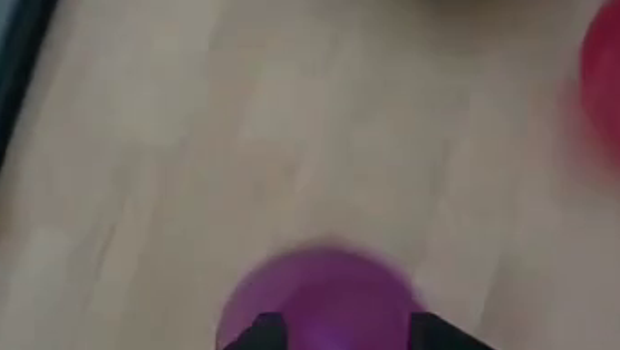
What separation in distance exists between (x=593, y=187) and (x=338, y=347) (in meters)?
0.176

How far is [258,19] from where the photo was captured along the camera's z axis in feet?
1.347

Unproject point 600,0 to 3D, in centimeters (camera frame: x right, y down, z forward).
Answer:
(17.4, -10.3, 36.4)

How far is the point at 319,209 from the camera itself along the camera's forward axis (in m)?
0.372

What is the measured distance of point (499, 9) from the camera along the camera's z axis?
1.236 ft

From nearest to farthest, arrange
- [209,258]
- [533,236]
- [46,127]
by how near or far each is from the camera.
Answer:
1. [533,236]
2. [209,258]
3. [46,127]

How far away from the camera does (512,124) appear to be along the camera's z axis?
0.359 meters

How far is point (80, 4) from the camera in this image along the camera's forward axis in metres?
0.444

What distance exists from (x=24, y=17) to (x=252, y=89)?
17.8cm

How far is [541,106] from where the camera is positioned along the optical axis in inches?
14.09

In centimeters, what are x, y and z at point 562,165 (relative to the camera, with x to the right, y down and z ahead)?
(14.8, -0.5, 34.7)

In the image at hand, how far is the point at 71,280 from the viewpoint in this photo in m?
0.397

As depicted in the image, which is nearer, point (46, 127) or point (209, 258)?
point (209, 258)

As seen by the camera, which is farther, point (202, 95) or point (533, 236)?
point (202, 95)

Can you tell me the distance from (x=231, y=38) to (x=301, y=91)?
0.212 ft

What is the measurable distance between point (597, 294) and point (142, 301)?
280 millimetres

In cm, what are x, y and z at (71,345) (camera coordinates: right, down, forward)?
(-16.3, 11.6, 38.7)

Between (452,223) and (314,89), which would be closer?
(452,223)

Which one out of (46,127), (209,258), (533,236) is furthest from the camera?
(46,127)

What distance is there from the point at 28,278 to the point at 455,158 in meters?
0.302

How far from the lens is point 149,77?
0.419 m

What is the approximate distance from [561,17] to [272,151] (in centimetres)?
19.4

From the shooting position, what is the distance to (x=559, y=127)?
353 mm
